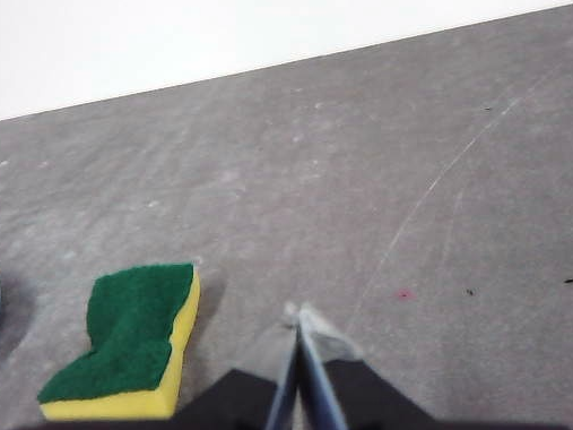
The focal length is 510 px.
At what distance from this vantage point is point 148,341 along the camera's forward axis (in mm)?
281

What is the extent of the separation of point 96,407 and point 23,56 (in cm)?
71.6

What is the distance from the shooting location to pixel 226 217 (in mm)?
429

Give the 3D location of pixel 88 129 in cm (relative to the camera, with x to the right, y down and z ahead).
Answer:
(-27.5, -11.9, 72.2)

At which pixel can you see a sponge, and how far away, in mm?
(133, 341), 280 mm

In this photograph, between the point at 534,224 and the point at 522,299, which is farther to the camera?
the point at 534,224

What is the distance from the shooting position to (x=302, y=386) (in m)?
0.12

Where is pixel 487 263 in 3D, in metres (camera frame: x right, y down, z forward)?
(0.123, 0.029, 0.308)

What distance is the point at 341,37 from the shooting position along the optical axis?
2.415 ft

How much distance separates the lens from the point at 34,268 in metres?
0.44

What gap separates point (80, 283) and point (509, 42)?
539 mm

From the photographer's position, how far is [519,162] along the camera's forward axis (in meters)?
0.39

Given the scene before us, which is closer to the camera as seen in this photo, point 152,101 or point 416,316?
point 416,316

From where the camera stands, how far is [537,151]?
395 mm

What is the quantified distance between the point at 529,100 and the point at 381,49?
28.9 cm

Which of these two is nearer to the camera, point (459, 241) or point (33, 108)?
point (459, 241)

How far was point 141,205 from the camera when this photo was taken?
48.8 cm

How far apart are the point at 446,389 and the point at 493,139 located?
10.01 inches
